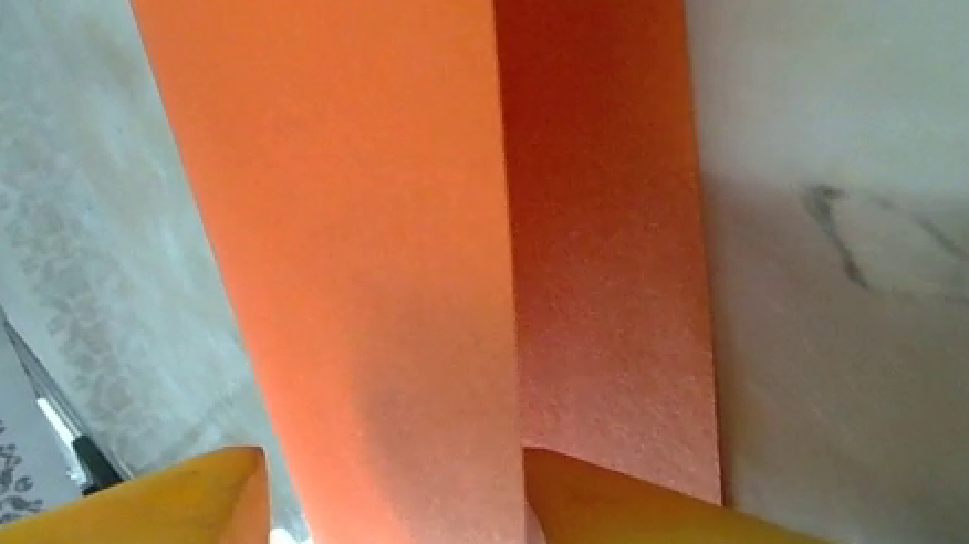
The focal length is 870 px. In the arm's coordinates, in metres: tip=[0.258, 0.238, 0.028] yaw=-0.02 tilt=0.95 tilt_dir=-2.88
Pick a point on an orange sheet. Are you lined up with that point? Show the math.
Orange sheet: at (366, 290)
Going straight down, the gripper lands at: (509, 405)
Gap right in the picture ≈ -0.014 m
Gap up in the picture ≈ 0.013 m
Picture right, in the arm's axes = (cos(yaw), sin(yaw)) = (cos(-0.02), sin(-0.02)) = (1.000, -0.020)
Picture up, in the arm's axes = (-sin(yaw), cos(yaw)) = (0.020, 1.000)
Move = gap right · picture right + gap up · picture up = -0.014 · (1.000, -0.020) + 0.013 · (0.020, 1.000) = (-0.014, 0.013) m
Goal = tip + move = (0.258, 0.238) + (-0.014, 0.013) = (0.244, 0.251) m
Distance to move = √((-0.014)² + 0.013²) = 0.019 m
Lined up (within 0.02 m)? 0.019 < 0.02, so yes
